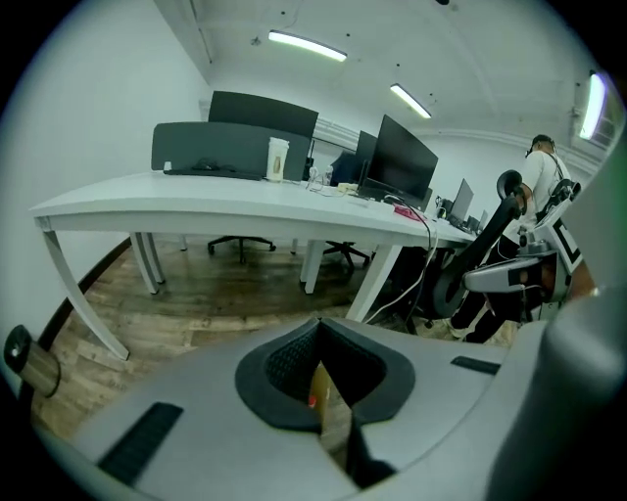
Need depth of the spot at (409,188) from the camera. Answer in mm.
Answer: 848mm
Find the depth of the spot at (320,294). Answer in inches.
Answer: 44.0in
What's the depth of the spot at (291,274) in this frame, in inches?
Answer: 49.4in
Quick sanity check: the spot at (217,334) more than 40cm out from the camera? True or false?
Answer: True
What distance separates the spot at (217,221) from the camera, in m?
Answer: 0.222m
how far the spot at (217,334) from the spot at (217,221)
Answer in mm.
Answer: 754mm
